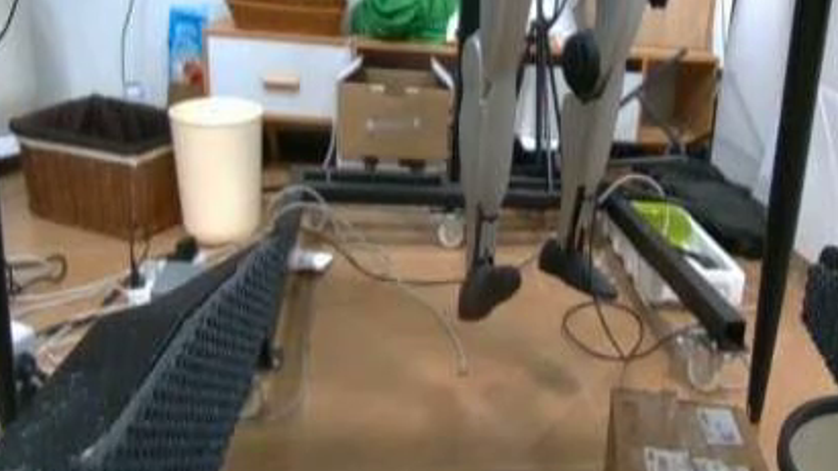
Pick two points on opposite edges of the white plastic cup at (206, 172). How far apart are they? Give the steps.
Actual size ≈ 21.7 cm
Opposite edges: (176, 172), (259, 172)
Size in the image = 259 - 176 = 83 px
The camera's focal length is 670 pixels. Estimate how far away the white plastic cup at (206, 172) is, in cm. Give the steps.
Depth = focal length × actual size / size in the image = 670 × 21.7 / 83 = 175.2 cm
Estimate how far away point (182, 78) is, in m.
2.293
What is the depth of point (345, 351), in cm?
150.4
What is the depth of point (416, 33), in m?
2.273
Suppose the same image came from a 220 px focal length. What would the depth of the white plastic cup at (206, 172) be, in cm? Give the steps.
Depth = focal length × actual size / size in the image = 220 × 21.7 / 83 = 57.5 cm
